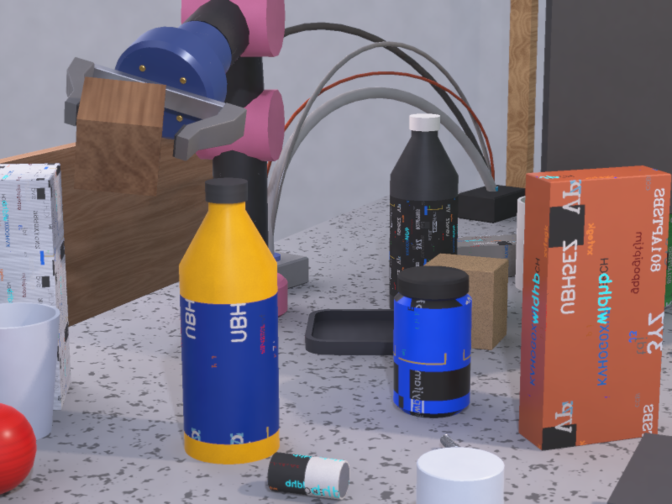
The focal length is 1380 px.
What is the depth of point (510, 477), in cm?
95.4
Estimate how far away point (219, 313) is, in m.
0.953
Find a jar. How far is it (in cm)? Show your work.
Location: (432, 341)
Edges: (431, 417), (433, 265)
Span in pixels = √((433 − 431)² + (417 − 265)²) = 152 px
Real span ≈ 11.8 cm
Depth = focal length × real span ÷ span in pixels = 1380 × 11.8 ÷ 152 = 107.1 cm
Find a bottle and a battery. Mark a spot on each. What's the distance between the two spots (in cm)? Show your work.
Bottle: at (229, 334), depth ≈ 95.7 cm
Battery: at (308, 475), depth ≈ 91.1 cm
Gap across the image ≈ 10.6 cm
Depth gap = 95.7 − 91.1 = 4.6 cm
Distance = √(gap across the image² + depth gap²) = √(10.6² + 4.6²) = 11.6 cm
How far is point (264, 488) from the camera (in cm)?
93.7
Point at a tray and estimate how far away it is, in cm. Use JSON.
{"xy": [350, 332], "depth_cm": 128.6}
